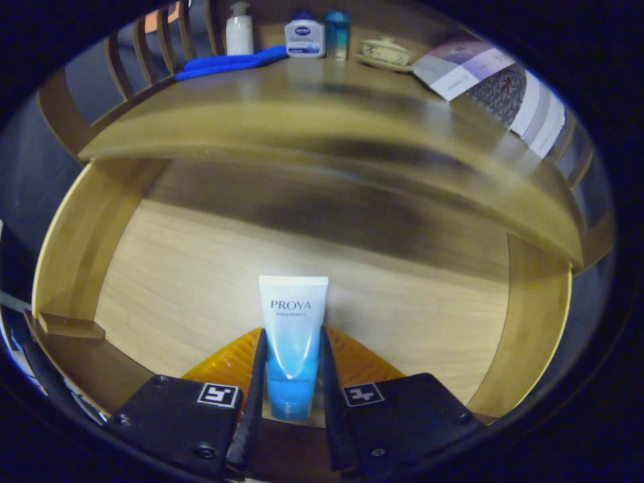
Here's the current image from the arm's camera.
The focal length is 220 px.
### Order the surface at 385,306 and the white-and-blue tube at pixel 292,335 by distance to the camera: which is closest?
the white-and-blue tube at pixel 292,335

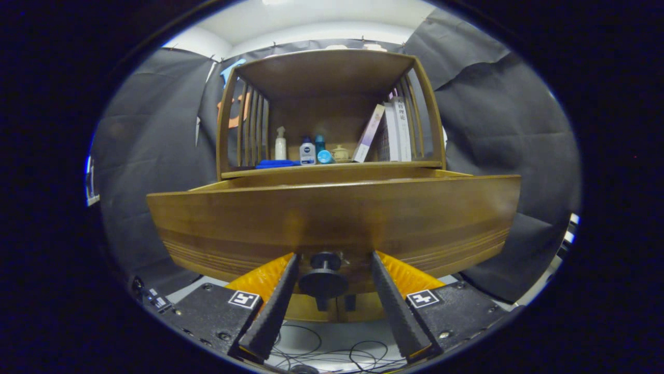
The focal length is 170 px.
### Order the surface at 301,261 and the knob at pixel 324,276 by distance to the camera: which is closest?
the knob at pixel 324,276

